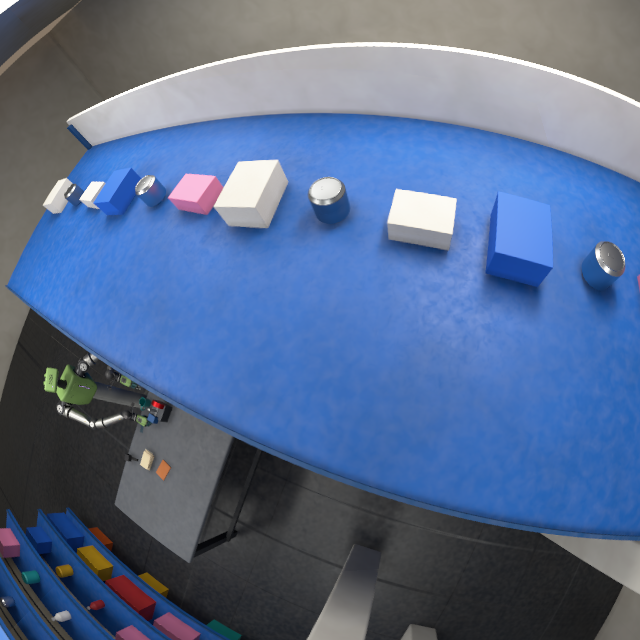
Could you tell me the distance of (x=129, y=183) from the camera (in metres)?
1.56

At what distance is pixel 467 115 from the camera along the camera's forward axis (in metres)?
1.17

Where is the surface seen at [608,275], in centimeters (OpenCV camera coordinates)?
(95.1, -14.7, 74.5)

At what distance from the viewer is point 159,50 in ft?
11.35

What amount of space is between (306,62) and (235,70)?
42.0cm

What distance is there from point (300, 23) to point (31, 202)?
5736mm

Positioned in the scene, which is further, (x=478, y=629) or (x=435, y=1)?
(x=435, y=1)

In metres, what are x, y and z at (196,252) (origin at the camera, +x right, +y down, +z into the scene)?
(-0.539, -0.295, 1.307)

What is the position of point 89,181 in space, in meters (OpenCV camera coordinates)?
(-1.868, -1.122, 1.954)

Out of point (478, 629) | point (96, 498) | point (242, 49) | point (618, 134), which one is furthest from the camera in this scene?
point (242, 49)

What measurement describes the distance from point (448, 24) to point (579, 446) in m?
4.03

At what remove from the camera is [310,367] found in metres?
1.01

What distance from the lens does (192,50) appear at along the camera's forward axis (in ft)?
11.31

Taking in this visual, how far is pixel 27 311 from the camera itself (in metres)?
4.65

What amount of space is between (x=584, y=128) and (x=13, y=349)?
330.89 inches

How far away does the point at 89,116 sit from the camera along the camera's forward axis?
6.029 ft

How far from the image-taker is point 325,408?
95.4cm

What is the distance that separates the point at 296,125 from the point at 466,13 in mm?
2871

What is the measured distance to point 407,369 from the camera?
936mm

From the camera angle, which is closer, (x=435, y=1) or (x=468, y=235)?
(x=468, y=235)

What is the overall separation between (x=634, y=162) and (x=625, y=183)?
0.12m

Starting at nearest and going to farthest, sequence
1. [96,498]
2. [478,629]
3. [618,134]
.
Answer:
[618,134]
[478,629]
[96,498]

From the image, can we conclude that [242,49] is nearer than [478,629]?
No
